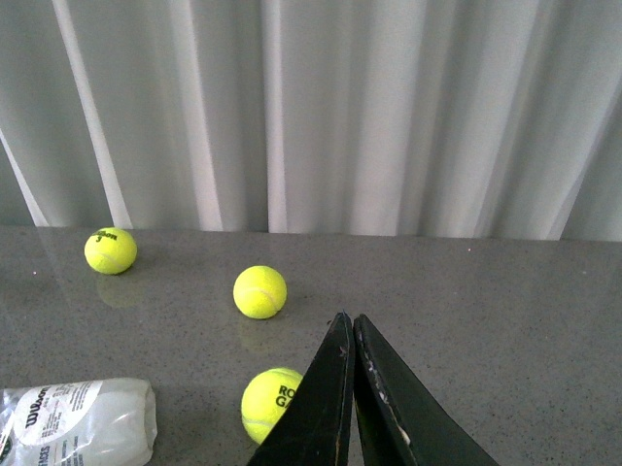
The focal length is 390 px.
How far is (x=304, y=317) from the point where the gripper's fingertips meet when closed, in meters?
0.418

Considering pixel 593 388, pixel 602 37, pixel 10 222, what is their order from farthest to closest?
pixel 10 222 > pixel 602 37 > pixel 593 388

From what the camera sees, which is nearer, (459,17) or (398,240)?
(459,17)

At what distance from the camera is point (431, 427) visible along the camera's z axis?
6.3 cm

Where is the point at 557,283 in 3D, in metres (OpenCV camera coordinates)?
(0.380, 0.072, 0.592)

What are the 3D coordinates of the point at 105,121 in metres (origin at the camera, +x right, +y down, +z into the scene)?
(-0.314, -0.177, 0.585)

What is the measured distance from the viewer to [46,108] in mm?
609

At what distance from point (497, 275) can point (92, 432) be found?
22.23 inches

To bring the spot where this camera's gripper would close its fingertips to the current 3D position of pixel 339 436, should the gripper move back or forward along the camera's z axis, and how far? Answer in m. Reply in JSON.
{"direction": "back", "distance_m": 0.038}

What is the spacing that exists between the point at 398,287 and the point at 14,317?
1.702ft

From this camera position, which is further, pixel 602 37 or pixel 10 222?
pixel 10 222

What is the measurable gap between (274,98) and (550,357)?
1.645ft

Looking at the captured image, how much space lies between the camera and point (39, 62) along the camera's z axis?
1.894 ft

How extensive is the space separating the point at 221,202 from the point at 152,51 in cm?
25.3

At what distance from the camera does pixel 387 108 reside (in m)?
0.590

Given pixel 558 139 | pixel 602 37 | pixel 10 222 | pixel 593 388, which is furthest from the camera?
pixel 10 222

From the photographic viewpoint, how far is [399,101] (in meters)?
0.578

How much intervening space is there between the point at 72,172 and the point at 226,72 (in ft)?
1.121

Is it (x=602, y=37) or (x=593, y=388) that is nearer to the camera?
(x=593, y=388)

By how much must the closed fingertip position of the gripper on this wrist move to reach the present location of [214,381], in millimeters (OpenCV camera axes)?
(-113, 133, 318)

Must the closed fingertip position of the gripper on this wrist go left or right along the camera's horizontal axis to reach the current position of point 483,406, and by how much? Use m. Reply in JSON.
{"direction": "right", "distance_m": 0.172}

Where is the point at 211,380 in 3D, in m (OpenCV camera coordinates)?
(-0.109, 0.155, 0.420)

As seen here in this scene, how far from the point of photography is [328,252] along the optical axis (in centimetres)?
64.8

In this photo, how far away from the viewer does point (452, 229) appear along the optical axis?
0.718 m

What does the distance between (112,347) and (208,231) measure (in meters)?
0.284

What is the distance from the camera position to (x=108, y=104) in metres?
0.577

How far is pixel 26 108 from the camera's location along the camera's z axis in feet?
1.935
